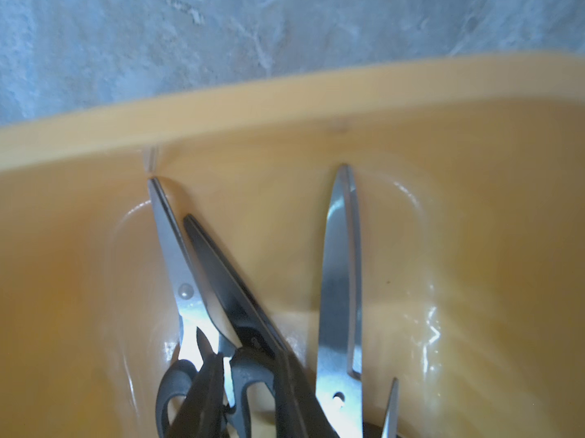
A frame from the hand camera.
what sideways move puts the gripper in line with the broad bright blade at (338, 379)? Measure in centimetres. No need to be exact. It's 3 centimetres right.
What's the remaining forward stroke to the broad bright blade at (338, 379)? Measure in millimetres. About 5 millimetres.
